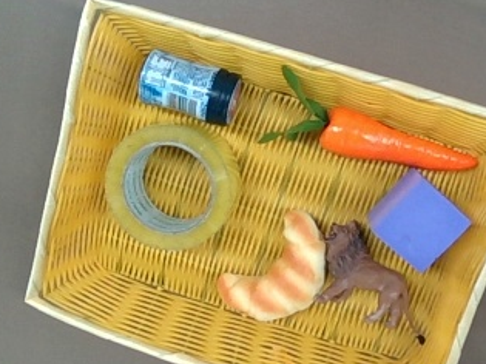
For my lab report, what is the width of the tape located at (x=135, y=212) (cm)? About 11.4cm.
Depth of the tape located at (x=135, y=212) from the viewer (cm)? About 52.9cm.
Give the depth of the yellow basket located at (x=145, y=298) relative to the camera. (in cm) About 53.7cm.
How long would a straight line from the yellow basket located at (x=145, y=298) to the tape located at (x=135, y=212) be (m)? About 0.078m.
